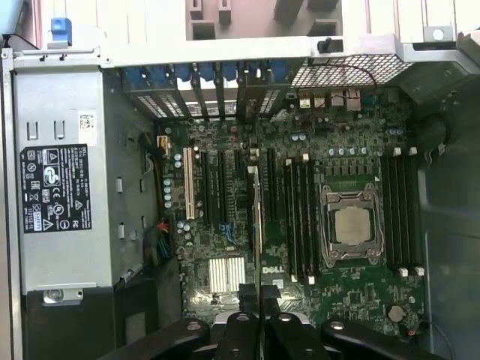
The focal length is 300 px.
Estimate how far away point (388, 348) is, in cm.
9.5
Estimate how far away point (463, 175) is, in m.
0.308
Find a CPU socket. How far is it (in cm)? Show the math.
Location: (352, 234)
Edges: (350, 192), (353, 258)
Apparent size = sqrt((353 - 350)^2 + (258 - 192)^2) = 66 px
Real size ≈ 8.2 cm
Depth = focal length * real size / apparent size = 300 * 8.2 / 66 = 37.3 cm
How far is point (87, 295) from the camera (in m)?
0.218
